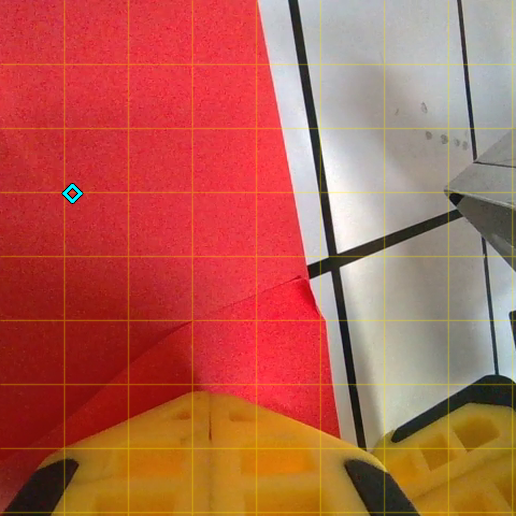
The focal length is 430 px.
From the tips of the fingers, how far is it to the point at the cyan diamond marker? 5.5 cm.
